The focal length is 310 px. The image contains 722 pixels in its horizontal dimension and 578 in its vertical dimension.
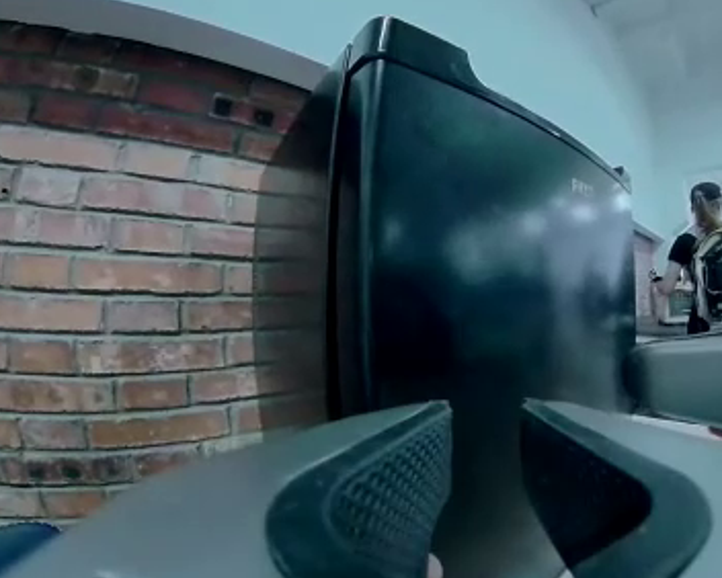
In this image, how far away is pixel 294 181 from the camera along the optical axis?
25.0 centimetres

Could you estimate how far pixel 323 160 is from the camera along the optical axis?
186mm

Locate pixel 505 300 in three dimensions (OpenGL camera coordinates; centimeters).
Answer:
(8.9, -0.9, -18.0)

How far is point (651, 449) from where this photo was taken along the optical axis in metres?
0.053

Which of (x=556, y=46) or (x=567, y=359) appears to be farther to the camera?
(x=556, y=46)

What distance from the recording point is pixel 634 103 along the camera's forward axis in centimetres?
144.2

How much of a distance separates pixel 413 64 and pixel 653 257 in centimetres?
295.9

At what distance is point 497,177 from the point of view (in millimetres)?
170

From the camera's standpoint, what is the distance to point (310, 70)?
1.560ft

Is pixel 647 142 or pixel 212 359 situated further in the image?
pixel 647 142

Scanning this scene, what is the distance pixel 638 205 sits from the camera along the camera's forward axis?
4.622 feet

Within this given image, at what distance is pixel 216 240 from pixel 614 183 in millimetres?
597

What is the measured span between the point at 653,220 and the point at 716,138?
111.9 cm

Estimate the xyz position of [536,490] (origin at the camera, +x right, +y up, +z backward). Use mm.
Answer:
(58, -79, -95)

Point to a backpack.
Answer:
(718,269)

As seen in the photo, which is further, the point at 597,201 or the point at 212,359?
the point at 212,359

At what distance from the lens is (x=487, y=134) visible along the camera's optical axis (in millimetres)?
165

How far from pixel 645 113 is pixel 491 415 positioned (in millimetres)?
3047
